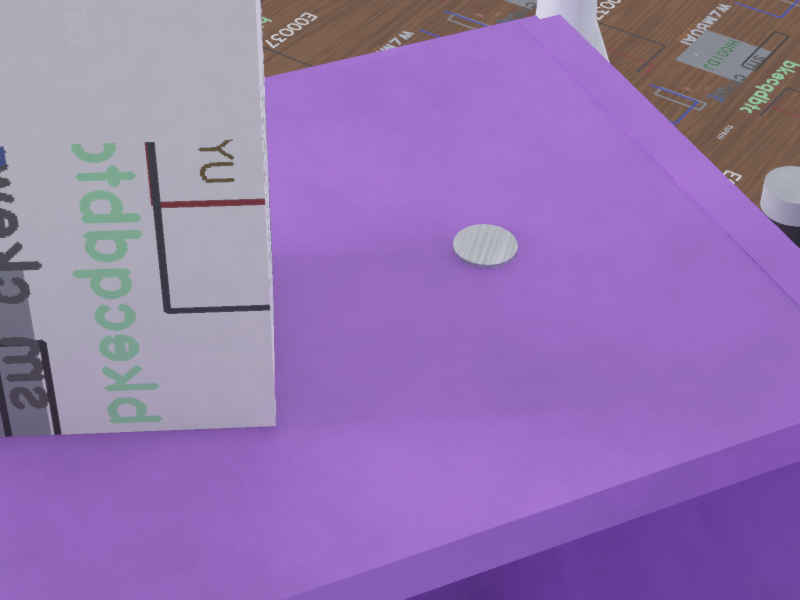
shallower of the coin at column 485, row 246 and the surface at column 438, row 582 ... The surface at column 438, row 582.
direct distance the coin at column 485, row 246–the surface at column 332, row 74 ... 106 mm.
the surface at column 758, row 512 z distance from camera ... 515 mm.
distance camera to the surface at column 66, row 362 ... 404 mm.
